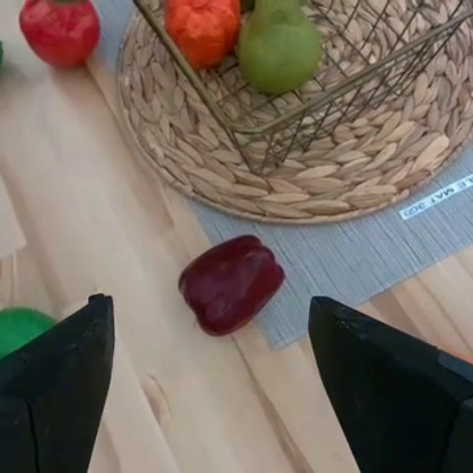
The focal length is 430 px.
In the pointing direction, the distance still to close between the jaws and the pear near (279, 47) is 31 cm.
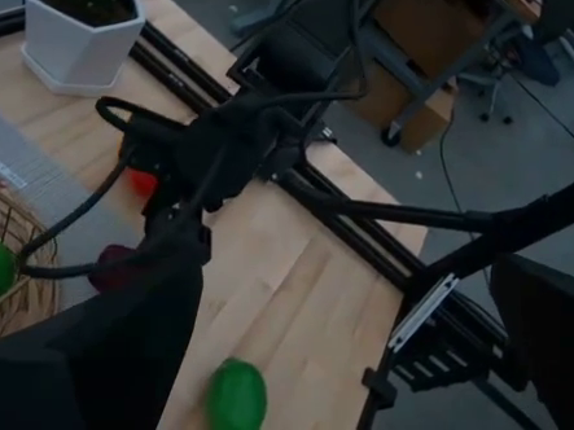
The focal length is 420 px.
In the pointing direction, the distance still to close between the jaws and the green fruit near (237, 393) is 26 cm.
